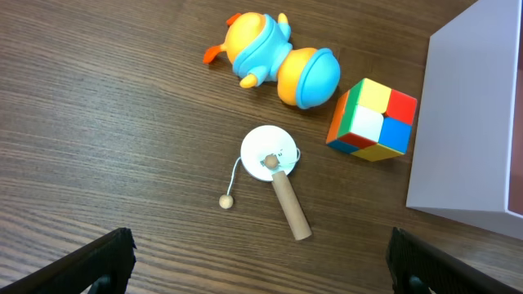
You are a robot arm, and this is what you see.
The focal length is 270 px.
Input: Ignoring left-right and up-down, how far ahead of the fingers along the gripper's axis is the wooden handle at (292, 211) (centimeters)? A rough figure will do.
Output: 10 centimeters
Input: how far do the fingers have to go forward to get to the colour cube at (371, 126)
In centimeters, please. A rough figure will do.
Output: 12 centimeters
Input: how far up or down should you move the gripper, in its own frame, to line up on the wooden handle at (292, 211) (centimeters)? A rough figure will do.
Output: 7 centimeters down
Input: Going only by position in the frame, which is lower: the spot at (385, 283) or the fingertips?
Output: The spot at (385, 283)
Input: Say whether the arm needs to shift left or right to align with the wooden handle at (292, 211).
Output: Right
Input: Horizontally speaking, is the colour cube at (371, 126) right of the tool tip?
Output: Yep
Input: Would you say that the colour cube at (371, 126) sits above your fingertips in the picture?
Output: Yep
